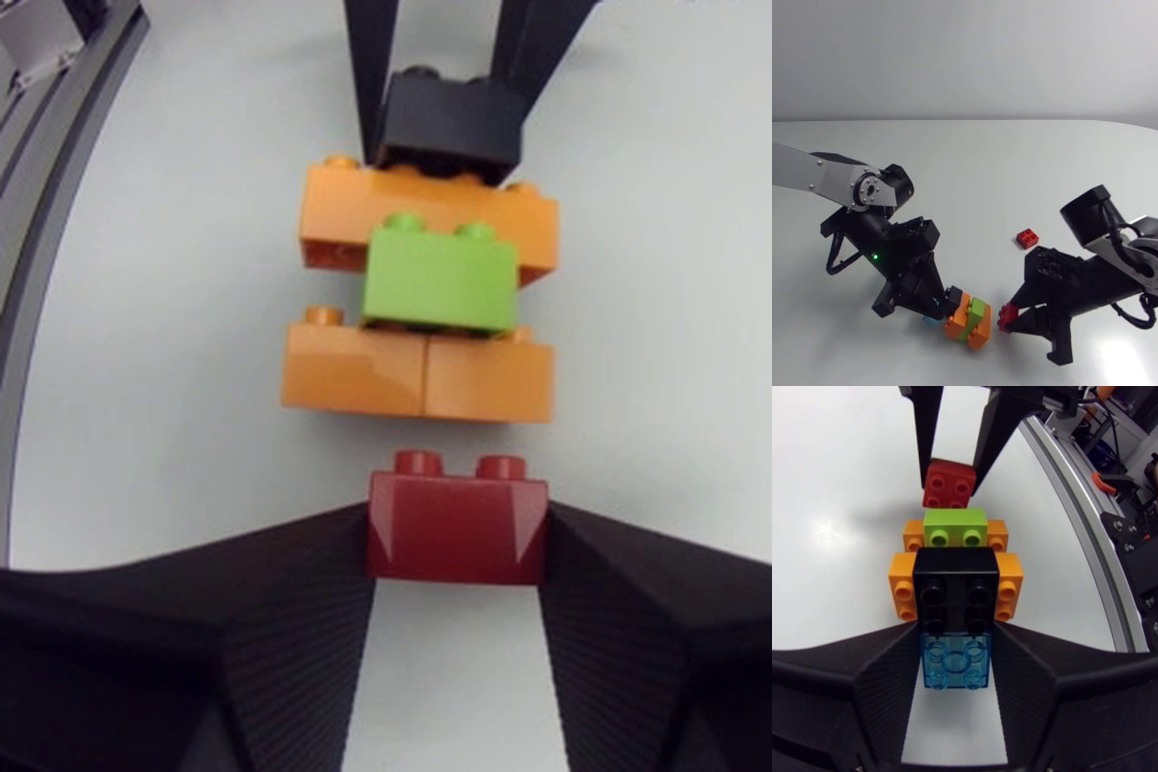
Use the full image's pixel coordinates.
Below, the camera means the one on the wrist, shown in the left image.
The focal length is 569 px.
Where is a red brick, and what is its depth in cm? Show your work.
Pixel: (459, 516)
Endpoints: (454, 581), (459, 473)
Apparent size = sqrt((459 - 454)^2 + (581 - 473)^2) = 108 px
Real size ≈ 2.1 cm
Distance from the camera = focal length * real size / apparent size = 569 * 2.1 / 108 = 11.1 cm
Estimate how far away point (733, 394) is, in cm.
16.2
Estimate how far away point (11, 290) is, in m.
0.186
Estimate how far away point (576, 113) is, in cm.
23.1
